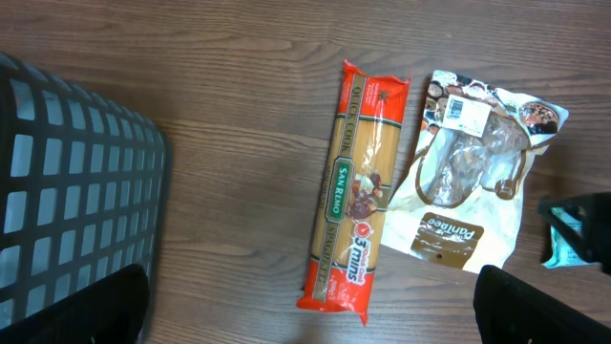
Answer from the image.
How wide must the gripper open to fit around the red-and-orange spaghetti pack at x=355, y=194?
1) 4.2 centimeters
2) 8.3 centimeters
2
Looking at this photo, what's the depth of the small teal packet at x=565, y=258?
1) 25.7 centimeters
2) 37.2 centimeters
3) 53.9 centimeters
2
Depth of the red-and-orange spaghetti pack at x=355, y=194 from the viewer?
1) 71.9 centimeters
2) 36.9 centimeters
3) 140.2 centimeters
2
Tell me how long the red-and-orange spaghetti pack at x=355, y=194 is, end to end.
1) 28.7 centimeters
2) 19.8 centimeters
1
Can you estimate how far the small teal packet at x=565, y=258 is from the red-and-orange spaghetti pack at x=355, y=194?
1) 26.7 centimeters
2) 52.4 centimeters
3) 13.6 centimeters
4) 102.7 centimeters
1
